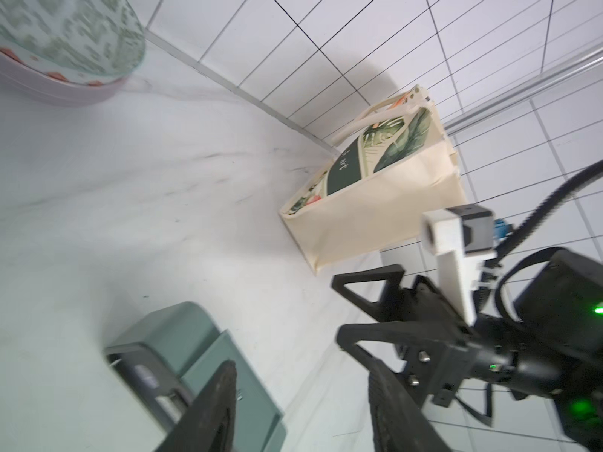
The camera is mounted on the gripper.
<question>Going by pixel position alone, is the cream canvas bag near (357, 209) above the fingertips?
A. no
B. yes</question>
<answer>B. yes</answer>
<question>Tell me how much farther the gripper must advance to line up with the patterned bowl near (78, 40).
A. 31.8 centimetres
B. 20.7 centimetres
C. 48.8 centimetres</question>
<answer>B. 20.7 centimetres</answer>
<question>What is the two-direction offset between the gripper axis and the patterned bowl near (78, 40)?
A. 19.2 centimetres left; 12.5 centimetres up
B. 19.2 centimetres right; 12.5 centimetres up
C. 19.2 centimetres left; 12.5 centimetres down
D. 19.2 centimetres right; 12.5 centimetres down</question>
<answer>A. 19.2 centimetres left; 12.5 centimetres up</answer>
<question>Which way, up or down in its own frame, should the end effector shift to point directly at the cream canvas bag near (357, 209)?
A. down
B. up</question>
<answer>A. down</answer>
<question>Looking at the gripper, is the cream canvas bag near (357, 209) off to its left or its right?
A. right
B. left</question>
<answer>A. right</answer>
